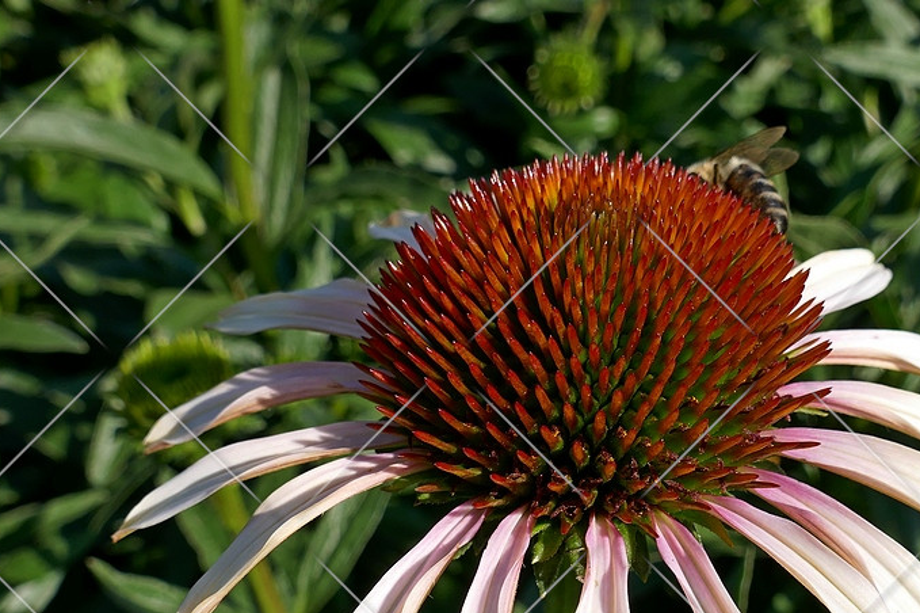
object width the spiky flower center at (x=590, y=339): 1.8 in.
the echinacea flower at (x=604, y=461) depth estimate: 5.7 in.
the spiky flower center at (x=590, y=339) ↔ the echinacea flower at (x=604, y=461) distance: 0.5 in.
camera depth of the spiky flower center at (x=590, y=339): 5.8 in.
